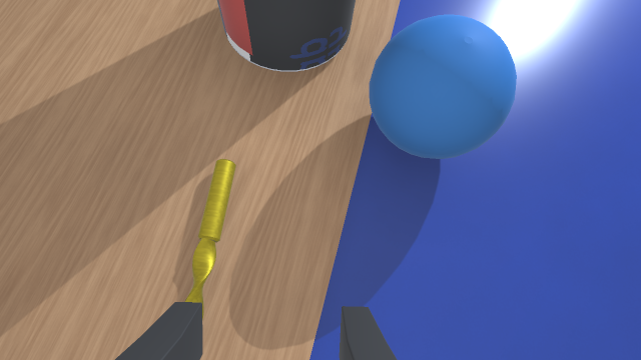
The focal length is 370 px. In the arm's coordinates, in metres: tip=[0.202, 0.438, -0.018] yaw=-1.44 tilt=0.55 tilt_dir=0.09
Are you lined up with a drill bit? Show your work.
Drill bit: at (211, 227)
Spot straight below the gripper: (277, 329)
Gap right in the image ≈ -0.027 m
Gap up in the image ≈ 0.037 m
Image right, in the arm's axes = (cos(yaw), sin(yaw)) = (cos(-1.44), sin(-1.44)) = (0.130, -0.991)
Image up, in the arm's axes = (-sin(yaw), cos(yaw)) = (0.991, 0.130)
Move = gap right × image right + gap up × image up = -0.027 × (0.130, -0.991) + 0.037 × (0.991, 0.130) = (0.033, 0.032) m
New position = tip + move = (0.202, 0.438) + (0.033, 0.032) = (0.235, 0.470) m
Distance to move = √(0.033² + 0.032²) = 0.046 m
Lined up (within 0.02 m)? 0.046 ≥ 0.02, so no
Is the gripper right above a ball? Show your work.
Ball: at (443, 86)
Spot straight below the gripper: (277, 329)
Gap right in the image ≈ 0.054 m
Gap up in the image ≈ 0.078 m
Image right, in the arm's axes = (cos(yaw), sin(yaw)) = (cos(-1.44), sin(-1.44)) = (0.130, -0.991)
Image up, in the arm's axes = (-sin(yaw), cos(yaw)) = (0.991, 0.130)
Move = gap right × image right + gap up × image up = 0.054 × (0.130, -0.991) + 0.078 × (0.991, 0.130) = (0.084, -0.043) m
New position = tip + move = (0.202, 0.438) + (0.084, -0.043) = (0.286, 0.395) m
Distance to move = √(0.084² + (-0.043)²) = 0.094 m
Lined up (within 0.02 m)? 0.094 ≥ 0.02, so no
